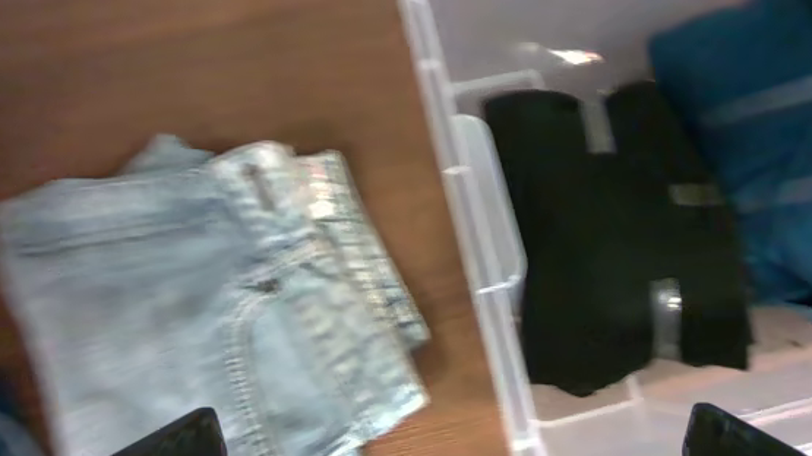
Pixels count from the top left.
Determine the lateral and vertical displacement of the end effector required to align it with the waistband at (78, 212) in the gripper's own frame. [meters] left by 0.221 meters, down by 0.021 meters
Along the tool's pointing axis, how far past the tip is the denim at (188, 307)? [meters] about 0.171 meters
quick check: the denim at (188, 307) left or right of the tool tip left
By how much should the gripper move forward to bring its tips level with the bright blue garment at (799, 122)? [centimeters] about 20.7 centimeters
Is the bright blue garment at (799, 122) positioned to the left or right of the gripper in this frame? right
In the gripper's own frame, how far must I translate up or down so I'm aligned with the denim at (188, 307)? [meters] down by 0.075 meters
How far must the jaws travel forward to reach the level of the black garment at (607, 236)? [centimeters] about 16.3 centimeters
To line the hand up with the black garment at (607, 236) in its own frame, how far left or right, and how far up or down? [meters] right by 0.080 meters, down by 0.025 meters
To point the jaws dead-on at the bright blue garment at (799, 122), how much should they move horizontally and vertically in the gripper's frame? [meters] right by 0.196 meters, up by 0.028 meters
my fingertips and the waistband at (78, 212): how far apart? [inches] about 11.4 inches
